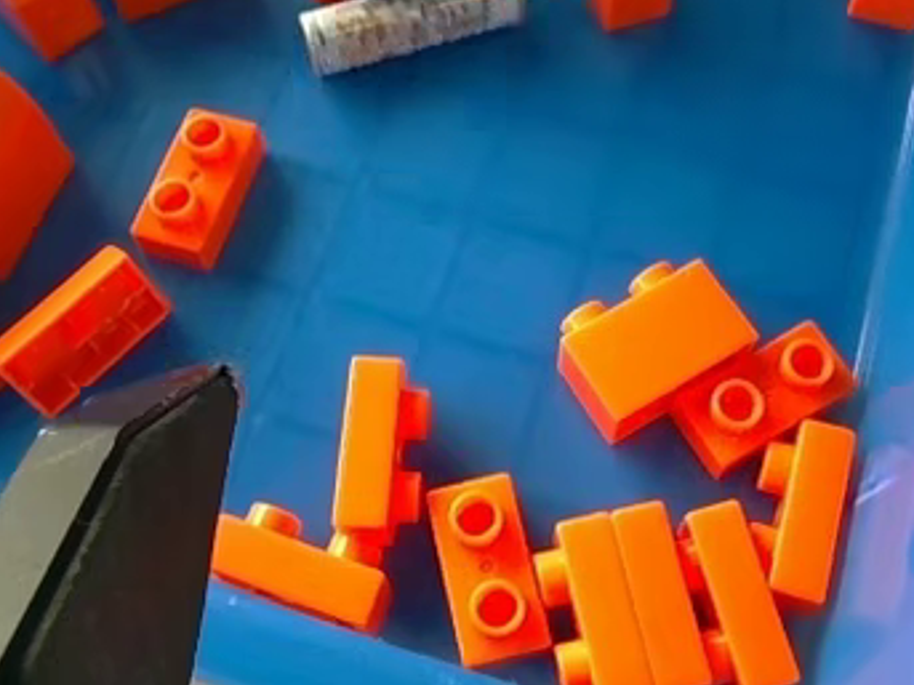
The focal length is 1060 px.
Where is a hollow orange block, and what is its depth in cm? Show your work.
Pixel: (627, 355)
Edges: (573, 391), (724, 291)
Size in the image = √((724 - 573)² + (391 - 291)²) = 181 px
True size ≈ 3.1 cm
Depth = focal length · true size / size in the image = 1060 · 3.1 / 181 = 18.2 cm
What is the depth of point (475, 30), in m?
0.213
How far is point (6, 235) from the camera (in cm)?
19.0
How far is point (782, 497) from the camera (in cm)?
17.1
